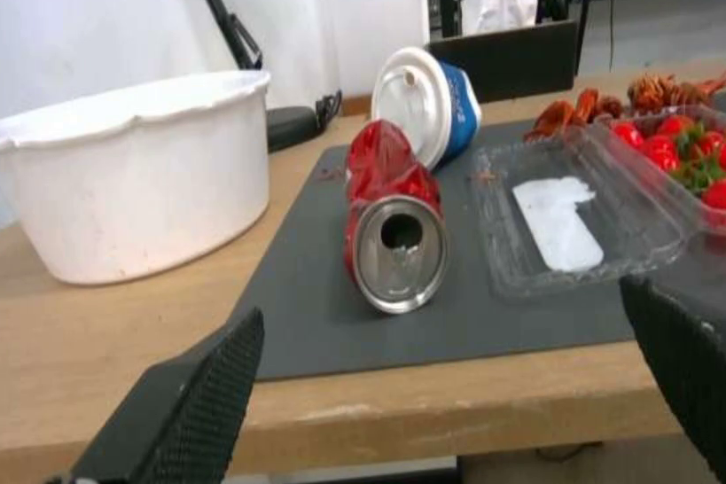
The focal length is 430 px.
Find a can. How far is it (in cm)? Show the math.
Pixel: (422, 94)
Endpoints: (384, 65), (470, 141)
Size in pixels = sqrt((470 - 384)**2 + (141 - 65)**2) = 115 px
True size ~ 11.3 cm
Depth = focal length * true size / size in pixels = 430 * 11.3 / 115 = 42.3 cm
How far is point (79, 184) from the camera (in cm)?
29.7
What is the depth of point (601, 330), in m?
0.217
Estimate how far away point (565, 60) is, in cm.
66.5
